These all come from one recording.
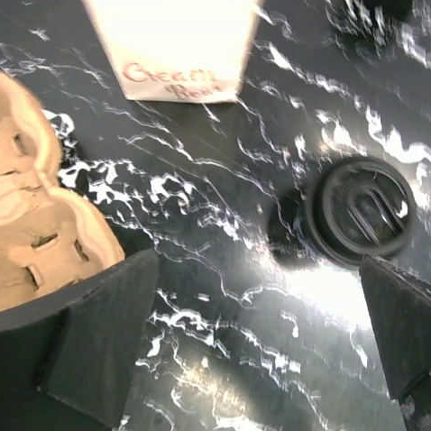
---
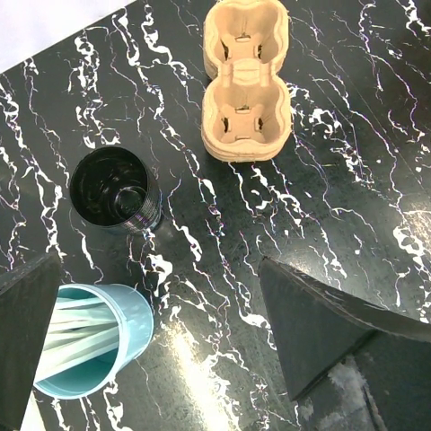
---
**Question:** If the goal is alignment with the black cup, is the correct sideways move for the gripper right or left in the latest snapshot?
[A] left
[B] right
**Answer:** A

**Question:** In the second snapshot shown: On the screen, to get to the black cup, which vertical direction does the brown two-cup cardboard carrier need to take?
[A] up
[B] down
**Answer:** B

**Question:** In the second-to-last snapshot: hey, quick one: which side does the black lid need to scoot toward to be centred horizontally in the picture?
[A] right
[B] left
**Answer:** B

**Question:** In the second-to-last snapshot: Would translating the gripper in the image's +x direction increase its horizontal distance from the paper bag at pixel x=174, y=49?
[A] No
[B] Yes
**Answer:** B

